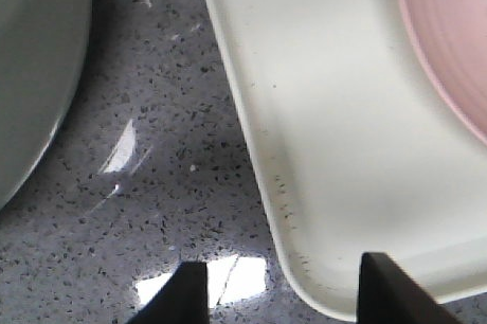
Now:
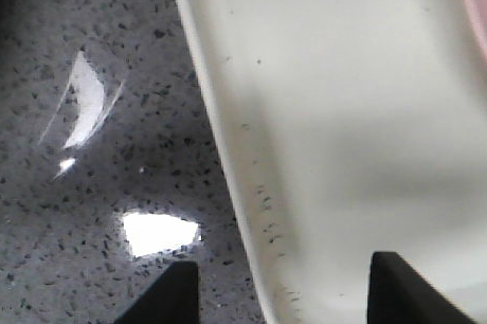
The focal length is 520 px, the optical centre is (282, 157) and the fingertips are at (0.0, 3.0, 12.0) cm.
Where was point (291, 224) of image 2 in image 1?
[301, 205]
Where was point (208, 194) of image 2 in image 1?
[239, 184]
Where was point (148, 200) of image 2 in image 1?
[195, 189]
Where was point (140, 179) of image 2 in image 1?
[189, 173]
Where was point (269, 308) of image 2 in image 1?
[286, 265]
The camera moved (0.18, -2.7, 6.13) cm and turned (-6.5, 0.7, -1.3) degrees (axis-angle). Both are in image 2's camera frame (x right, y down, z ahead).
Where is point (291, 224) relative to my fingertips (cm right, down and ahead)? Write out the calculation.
In image 1: (301, 205)
Lens distortion: small
Without the rotation = (301, 205) rotated by (6.5, -0.7, 1.3) degrees = (294, 146)
Parallax in y = 146 - 224 = -78 px
Pixels from centre = 146 - 157 = -11 px
Depth = (focal length · move down - pixels from centre · move ahead) / parallax = (520 · (-2.7) - (-11) · 6.13) / (-78) = (-1404 - (-67.43)) / (-78) = -1336.57 / (-78) = 17.1 cm
Right of the camera = (x - centre x) · depth / focal length = (291 - 282) · 17.1 / 520 = 0.3 cm
Down from the camera = (y - centre y) · depth / focal length = (224 - 157) · 17.1 / 520 = 2.2 cm
From the fingertips = (right, down, depth) - fingertips = (0.3, 2.2, 17.1) - (0.0, 3.0, 12.0) = (0.3, -0.8, 5.1) cm
Between the fingers? no
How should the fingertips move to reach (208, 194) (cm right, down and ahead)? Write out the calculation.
In image 1: (239, 184)
Lens distortion: small
Without the rotation = (239, 184) rotated by (6.5, -0.7, 1.3) degrees = (233, 124)
Parallax in y = 124 - 194 = -70 px
Pixels from centre = 124 - 157 = -33 px
Depth = (focal length · move down - pixels from centre · move ahead) / parallax = (520 · (-2.7) - (-33) · 6.13) / (-70) = (-1404 - (-202.29)) / (-70) = -1201.71 / (-70) = 17.2 cm
Right of the camera = (x - centre x) · depth / focal length = (208 - 282) · 17.2 / 520 = -2.4 cm
Down from the camera = (y - centre y) · depth / focal length = (194 - 157) · 17.2 / 520 = 1.2 cm
From the fingertips = (right, down, depth) - fingertips = (-2.4, 1.2, 17.2) - (0.0, 3.0, 12.0) = (-2.4, -1.8, 5.2) cm
Between the fingers? no
